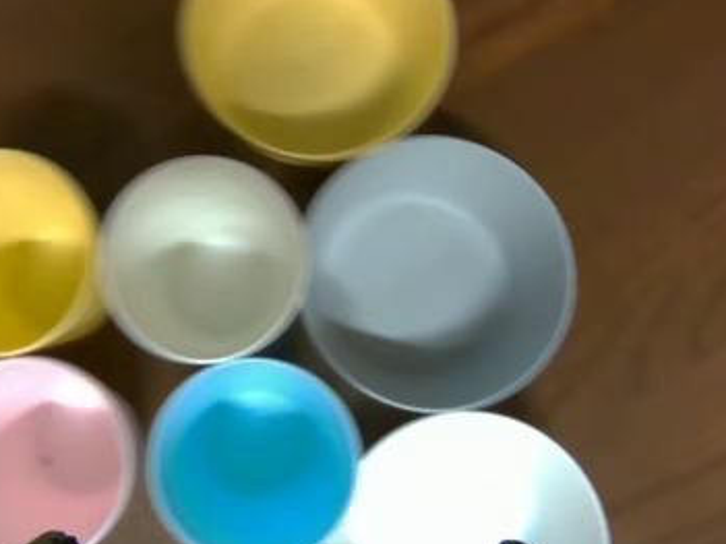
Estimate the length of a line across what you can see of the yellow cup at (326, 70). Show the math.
Real size ≈ 11.8 cm
Endpoints: (187, 70), (451, 70)
Apparent size = 451 − 187 = 264 px
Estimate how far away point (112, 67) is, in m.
0.34
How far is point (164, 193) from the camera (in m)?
0.26
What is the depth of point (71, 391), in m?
0.33
